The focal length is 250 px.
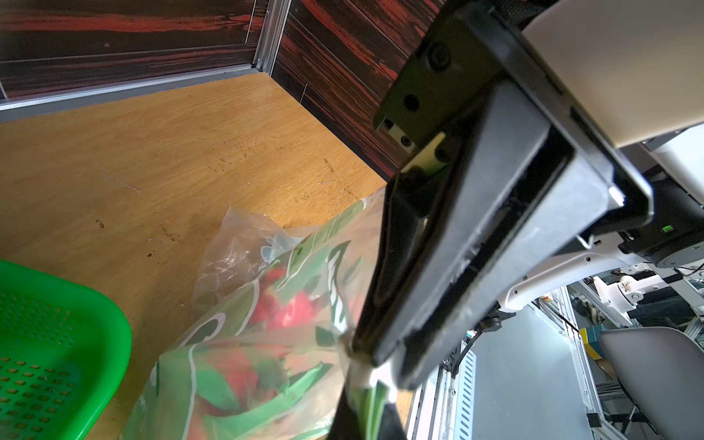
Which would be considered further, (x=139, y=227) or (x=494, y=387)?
(x=494, y=387)

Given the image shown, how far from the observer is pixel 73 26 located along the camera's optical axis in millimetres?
353

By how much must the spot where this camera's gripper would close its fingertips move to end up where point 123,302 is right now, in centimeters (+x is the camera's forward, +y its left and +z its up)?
(20.0, 28.5, -3.9)

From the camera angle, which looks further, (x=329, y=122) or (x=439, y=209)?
(x=329, y=122)

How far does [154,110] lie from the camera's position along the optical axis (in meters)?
0.454

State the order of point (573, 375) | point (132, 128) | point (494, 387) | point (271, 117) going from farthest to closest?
point (573, 375), point (271, 117), point (494, 387), point (132, 128)

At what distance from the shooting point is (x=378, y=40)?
1.957ft

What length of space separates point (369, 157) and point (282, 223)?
39.3 cm

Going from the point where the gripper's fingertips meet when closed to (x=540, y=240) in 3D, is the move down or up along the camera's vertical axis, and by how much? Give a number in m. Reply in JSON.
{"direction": "up", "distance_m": 0.046}

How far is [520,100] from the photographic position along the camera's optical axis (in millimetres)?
70

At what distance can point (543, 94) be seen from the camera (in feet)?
0.235

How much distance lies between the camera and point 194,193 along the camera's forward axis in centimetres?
41.1

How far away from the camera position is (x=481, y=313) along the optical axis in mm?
68

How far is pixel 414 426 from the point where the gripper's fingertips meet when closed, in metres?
0.411

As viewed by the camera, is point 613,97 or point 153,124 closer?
point 613,97

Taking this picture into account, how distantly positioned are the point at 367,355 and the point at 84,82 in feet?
2.037

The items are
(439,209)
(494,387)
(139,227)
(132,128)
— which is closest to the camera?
(439,209)

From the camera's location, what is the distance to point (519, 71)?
72 mm

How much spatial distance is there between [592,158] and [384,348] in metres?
0.077

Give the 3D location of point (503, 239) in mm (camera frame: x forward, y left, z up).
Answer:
(67, -39, -4)

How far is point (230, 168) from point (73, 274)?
258 millimetres

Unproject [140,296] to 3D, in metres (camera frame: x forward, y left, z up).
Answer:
(0.307, 0.275, -0.085)

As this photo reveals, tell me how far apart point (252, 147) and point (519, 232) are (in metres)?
0.566

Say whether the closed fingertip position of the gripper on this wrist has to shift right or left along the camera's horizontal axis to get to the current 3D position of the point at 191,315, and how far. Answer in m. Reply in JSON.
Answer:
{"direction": "left", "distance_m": 0.222}

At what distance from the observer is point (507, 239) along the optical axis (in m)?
0.067

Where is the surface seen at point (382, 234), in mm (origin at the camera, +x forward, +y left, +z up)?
(106, -10, -5)

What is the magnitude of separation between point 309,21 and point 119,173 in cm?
54.3
